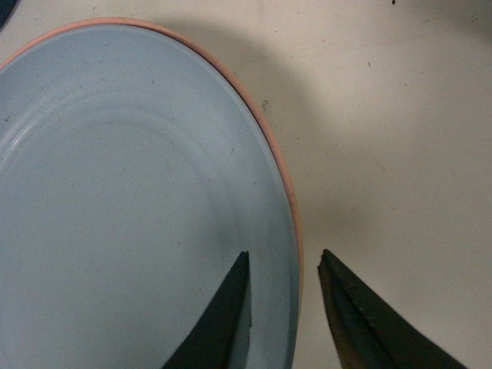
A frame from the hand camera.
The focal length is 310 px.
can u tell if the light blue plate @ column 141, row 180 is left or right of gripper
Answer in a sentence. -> Relative to the end effector, the light blue plate falls on the left.
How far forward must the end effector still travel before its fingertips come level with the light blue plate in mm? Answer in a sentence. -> The light blue plate lies ahead of the gripper tips, along the gripper axis, by 59 millimeters.
